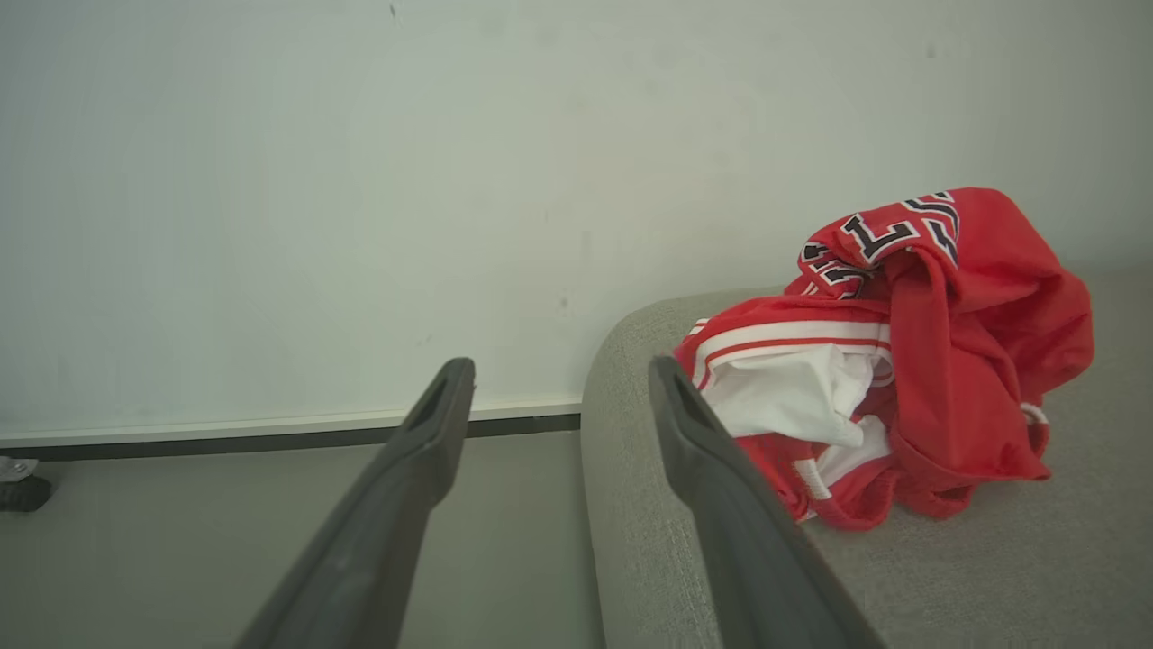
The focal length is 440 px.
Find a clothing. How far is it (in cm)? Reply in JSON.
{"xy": [930, 314], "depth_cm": 19.2}
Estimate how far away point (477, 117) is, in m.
0.450
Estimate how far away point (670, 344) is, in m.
0.390
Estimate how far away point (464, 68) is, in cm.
42.4
